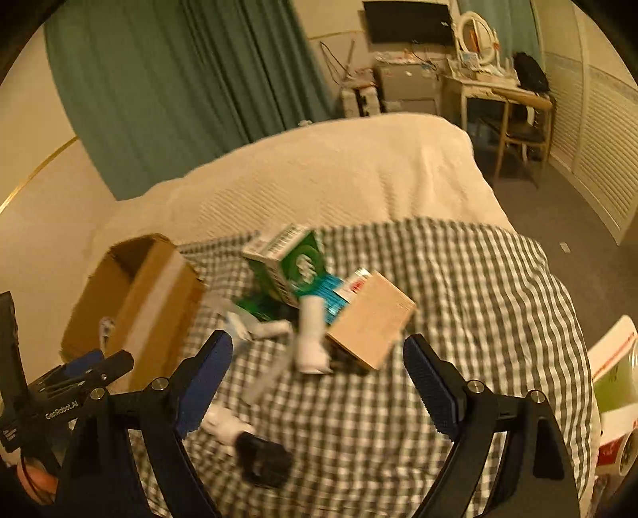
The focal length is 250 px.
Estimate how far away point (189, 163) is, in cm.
147.7
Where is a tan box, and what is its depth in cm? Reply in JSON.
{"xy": [366, 328], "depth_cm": 27.3}
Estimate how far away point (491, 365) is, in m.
0.226
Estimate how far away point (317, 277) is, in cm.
34.8
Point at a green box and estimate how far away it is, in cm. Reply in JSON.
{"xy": [284, 258], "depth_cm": 29.2}
